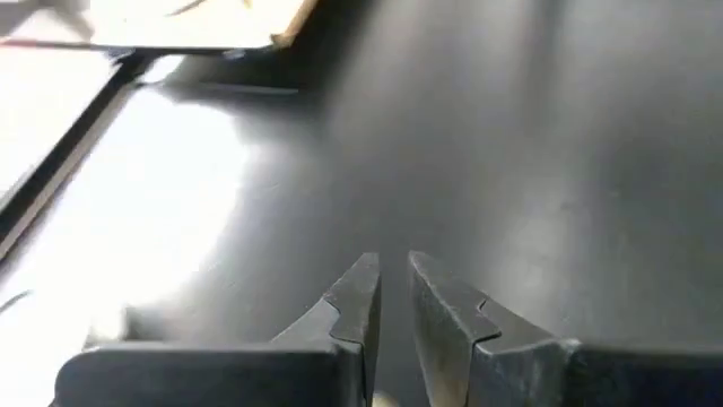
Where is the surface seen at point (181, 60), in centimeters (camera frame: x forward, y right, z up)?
(36.1, -18.1, 14.6)

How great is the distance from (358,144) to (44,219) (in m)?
0.27

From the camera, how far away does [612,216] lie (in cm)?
18.3

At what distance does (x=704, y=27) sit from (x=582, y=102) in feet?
0.29

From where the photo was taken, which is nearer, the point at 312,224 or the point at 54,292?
the point at 312,224

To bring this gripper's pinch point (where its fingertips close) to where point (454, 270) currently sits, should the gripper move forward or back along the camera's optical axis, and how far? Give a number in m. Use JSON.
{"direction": "forward", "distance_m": 0.081}

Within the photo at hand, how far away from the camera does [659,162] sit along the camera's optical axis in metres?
0.19

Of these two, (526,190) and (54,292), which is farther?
(54,292)

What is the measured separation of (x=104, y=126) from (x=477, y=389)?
0.40 m

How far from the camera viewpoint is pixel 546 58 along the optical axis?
242mm

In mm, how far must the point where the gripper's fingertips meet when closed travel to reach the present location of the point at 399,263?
93

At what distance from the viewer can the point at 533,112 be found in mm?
224

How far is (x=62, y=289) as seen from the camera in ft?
0.84

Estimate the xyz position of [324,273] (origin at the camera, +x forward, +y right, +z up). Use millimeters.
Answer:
(210, -22, -37)

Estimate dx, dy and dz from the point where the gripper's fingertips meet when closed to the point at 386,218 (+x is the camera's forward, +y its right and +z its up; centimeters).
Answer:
(10.7, 0.3, 1.2)

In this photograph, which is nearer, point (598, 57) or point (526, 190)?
point (526, 190)

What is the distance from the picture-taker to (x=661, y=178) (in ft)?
0.61

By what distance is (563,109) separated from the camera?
8.66 inches

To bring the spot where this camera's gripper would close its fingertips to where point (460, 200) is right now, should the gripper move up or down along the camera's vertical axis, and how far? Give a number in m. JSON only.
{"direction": "up", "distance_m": 0.023}

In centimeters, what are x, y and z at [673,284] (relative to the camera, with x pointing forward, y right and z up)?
(16.2, 13.9, -3.4)

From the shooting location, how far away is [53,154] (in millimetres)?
324

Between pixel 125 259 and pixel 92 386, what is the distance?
0.863 feet

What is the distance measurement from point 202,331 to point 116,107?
261 mm

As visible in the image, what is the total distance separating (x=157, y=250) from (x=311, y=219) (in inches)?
4.49

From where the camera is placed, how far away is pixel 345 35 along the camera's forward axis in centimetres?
31.1

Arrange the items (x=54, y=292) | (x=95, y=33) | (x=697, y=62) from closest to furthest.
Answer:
(x=697, y=62), (x=54, y=292), (x=95, y=33)

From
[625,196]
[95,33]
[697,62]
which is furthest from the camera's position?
[95,33]
